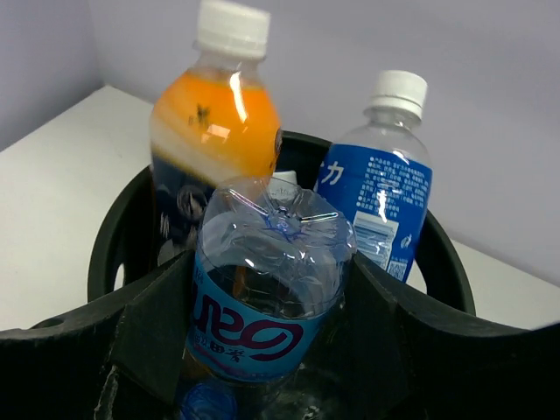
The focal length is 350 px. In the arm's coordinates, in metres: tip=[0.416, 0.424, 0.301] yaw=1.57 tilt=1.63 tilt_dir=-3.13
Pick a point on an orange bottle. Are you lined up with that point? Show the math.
Orange bottle: pixel (214, 131)
Going straight down, the gripper lands at: (269, 257)
Offset right in the picture ≈ -0.031 m
Offset up in the picture ≈ 0.044 m
Picture right, in the arm's axes = (cos(yaw), sin(yaw)) = (cos(1.57), sin(1.57)) = (0.001, 1.000)
Picture up, in the arm's axes = (-sin(yaw), cos(yaw)) = (-1.000, 0.001)
Move = offset right · picture right + offset up · picture up = -0.031 · (0.001, 1.000) + 0.044 · (-1.000, 0.001) = (-0.044, -0.031) m
Goal = tip + move = (0.416, 0.424) + (-0.044, -0.031) = (0.372, 0.393) m
Distance to move = √((-0.044)² + (-0.031)²) = 0.054 m
Lined up (within 0.02 m)? 0.054 ≥ 0.02, so no
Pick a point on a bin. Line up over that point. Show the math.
Bin: pixel (448, 262)
Going straight down, the gripper lands at: (269, 257)
Offset right in the picture ≈ 0.110 m
Offset up in the picture ≈ 0.028 m
Picture right, in the arm's axes = (cos(yaw), sin(yaw)) = (cos(1.57), sin(1.57)) = (0.001, 1.000)
Picture up, in the arm's axes = (-sin(yaw), cos(yaw)) = (-1.000, 0.001)
Move = offset right · picture right + offset up · picture up = 0.110 · (0.001, 1.000) + 0.028 · (-1.000, 0.001) = (-0.028, 0.110) m
Goal = tip + move = (0.416, 0.424) + (-0.028, 0.110) = (0.388, 0.534) m
Distance to move = √((-0.028)² + 0.110²) = 0.114 m
Lined up already (within 0.02 m)? 0.114 ≥ 0.02, so no
